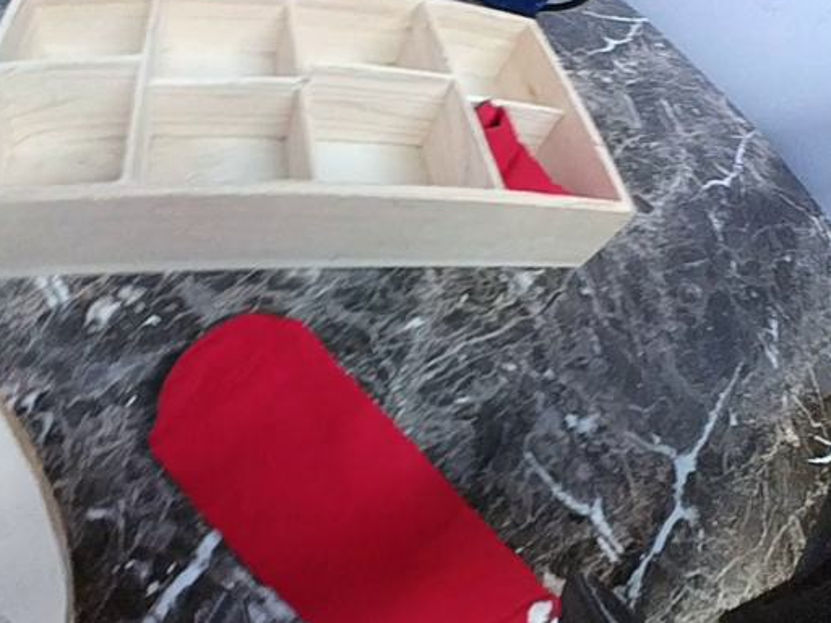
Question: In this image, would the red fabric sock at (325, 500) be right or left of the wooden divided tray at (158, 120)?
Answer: right

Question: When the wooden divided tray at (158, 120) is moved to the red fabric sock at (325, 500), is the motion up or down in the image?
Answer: down

